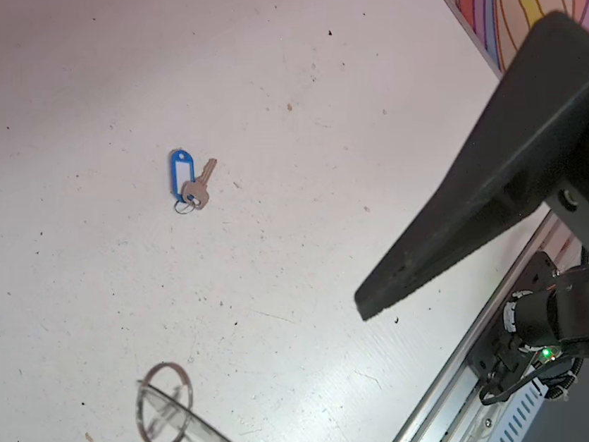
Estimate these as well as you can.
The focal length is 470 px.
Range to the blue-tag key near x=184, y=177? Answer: About 47.0 centimeters
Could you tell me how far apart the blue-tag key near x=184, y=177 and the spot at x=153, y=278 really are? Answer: About 9.6 centimeters
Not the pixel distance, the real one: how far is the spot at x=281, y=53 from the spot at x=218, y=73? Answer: About 8.3 centimeters
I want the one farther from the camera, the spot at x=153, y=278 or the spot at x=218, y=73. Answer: The spot at x=218, y=73
